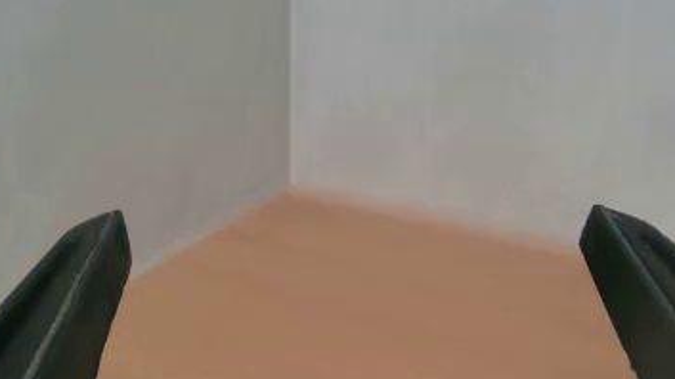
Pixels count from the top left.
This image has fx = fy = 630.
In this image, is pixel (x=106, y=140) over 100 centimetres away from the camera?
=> No
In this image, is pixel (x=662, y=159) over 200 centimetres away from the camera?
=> No
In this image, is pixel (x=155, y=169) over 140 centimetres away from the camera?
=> No
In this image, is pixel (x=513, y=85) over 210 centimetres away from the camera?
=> No
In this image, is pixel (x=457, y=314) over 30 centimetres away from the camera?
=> Yes
